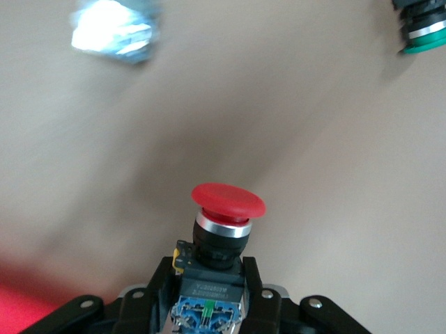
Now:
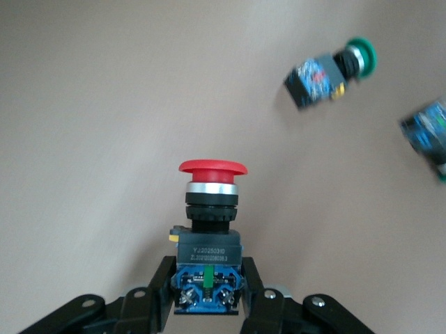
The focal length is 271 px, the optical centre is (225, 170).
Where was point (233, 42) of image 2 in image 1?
out of view
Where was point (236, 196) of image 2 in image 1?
moved
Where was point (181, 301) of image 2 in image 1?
moved
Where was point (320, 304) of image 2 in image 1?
on the gripper
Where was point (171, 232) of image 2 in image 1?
moved
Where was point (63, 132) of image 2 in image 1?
out of view
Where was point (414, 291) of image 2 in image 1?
[330, 158]
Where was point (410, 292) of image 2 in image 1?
[325, 159]
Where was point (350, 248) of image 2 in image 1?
[277, 97]
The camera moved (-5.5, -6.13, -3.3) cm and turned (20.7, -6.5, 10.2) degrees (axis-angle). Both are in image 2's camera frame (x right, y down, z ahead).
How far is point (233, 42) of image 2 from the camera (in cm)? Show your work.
Match in image 1: out of view, so can't triangulate
Depth by eye: about 25.6 cm
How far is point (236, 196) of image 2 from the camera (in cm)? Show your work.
Match in image 1: it moved, so can't triangulate
Depth by eye: about 15.4 cm
